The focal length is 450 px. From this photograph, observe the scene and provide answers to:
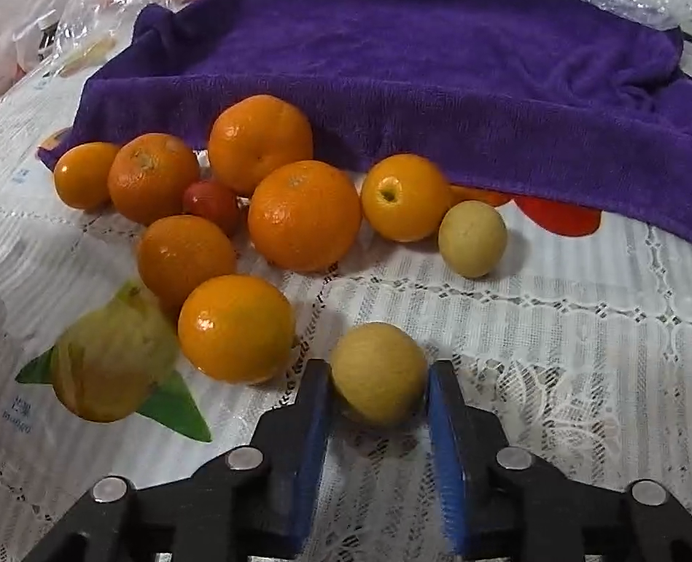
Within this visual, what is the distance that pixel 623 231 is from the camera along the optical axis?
0.16 m

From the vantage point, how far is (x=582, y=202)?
165 millimetres

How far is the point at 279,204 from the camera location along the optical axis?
0.481 ft

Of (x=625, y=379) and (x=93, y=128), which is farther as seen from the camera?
(x=93, y=128)

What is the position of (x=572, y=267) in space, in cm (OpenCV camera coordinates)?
(8.3, -0.4, 15.1)

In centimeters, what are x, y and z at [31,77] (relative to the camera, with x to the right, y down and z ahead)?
(-33.4, -20.5, 34.9)

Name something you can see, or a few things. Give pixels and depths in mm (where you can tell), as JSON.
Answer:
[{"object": "purple towel", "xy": [407, 70], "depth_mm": 236}, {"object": "pale yellow fruit", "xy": [472, 229], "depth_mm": 141}, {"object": "small red fruit", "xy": [209, 200], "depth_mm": 163}, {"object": "lace tablecloth", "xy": [589, 346]}]

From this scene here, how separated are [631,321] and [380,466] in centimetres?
9.8

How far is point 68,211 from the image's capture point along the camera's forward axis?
199mm

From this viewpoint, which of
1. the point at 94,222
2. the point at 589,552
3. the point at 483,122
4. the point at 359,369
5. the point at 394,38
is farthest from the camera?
the point at 394,38

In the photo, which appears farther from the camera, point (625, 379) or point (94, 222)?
point (94, 222)

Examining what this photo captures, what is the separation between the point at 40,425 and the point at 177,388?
0.06 meters

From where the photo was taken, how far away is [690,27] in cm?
26.5

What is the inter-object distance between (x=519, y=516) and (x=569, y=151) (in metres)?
0.14

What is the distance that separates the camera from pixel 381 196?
0.483 ft

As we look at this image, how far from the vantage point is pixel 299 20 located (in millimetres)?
306

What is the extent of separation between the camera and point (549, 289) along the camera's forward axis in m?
0.15

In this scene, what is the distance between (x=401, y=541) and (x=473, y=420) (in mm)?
42
